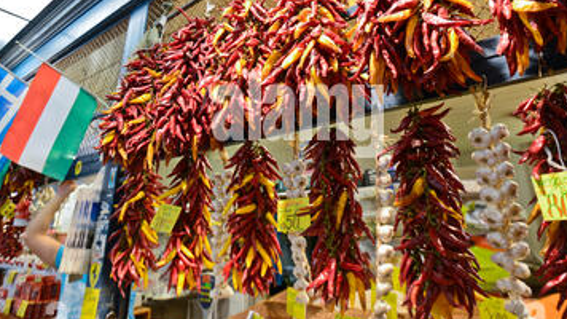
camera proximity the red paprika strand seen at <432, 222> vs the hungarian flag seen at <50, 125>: the red paprika strand
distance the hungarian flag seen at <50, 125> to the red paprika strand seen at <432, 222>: 127 centimetres
